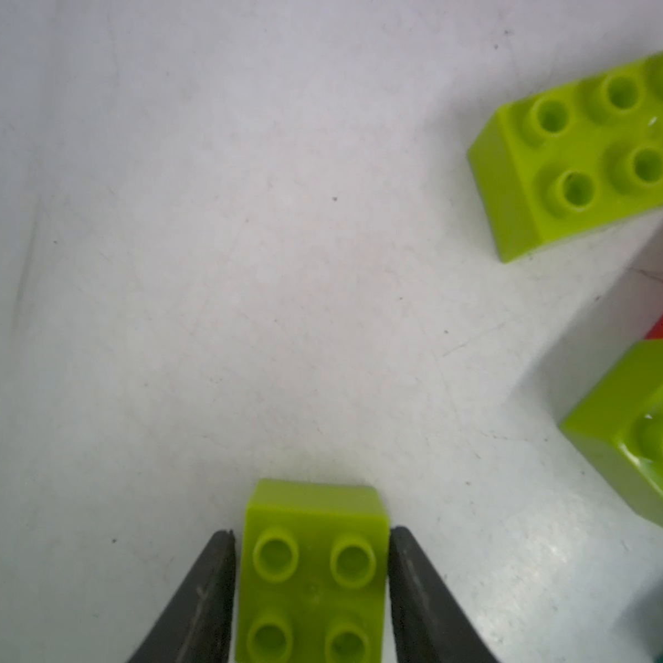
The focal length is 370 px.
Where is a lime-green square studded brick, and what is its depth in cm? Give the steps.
Position in the image: (316, 530)
Edge pixels: (241, 570), (385, 578)
Span in the image = sqrt((385 - 241)^2 + (578 - 570)^2) = 144 px
Real span ≈ 3.0 cm
Depth = focal length * real span / span in the image = 370 * 3.0 / 144 = 7.7 cm
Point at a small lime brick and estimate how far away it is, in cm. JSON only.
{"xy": [644, 134], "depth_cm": 7.9}
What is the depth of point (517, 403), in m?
0.093
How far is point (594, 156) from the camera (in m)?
0.080
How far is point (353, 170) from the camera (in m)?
0.096
